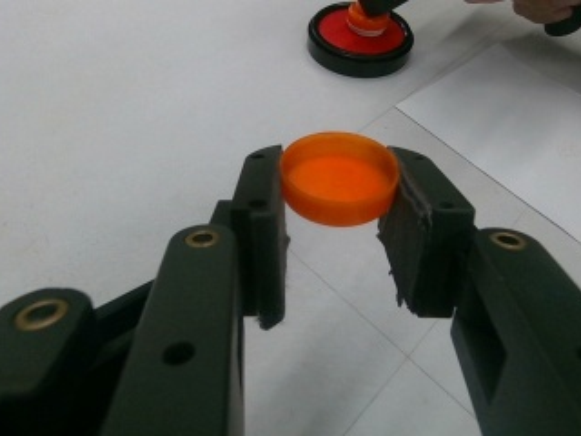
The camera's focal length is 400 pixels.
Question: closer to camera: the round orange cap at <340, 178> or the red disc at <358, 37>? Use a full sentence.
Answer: Between the red disc at <358, 37> and the round orange cap at <340, 178>, the nearer to the camera turns out to be the round orange cap.

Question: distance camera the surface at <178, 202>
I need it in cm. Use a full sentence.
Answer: The surface at <178, 202> lies at roughly 18.7 cm from the camera.

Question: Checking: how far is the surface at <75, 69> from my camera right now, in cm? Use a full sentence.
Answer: The surface at <75, 69> appears at a camera distance of 24.1 cm.

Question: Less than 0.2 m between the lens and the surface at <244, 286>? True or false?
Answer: True

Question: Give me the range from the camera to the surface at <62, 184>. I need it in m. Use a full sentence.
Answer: The surface at <62, 184> has a depth from the camera of 0.191 m.

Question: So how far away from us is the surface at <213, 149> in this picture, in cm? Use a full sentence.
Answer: The surface at <213, 149> sits 20.7 cm from the camera.

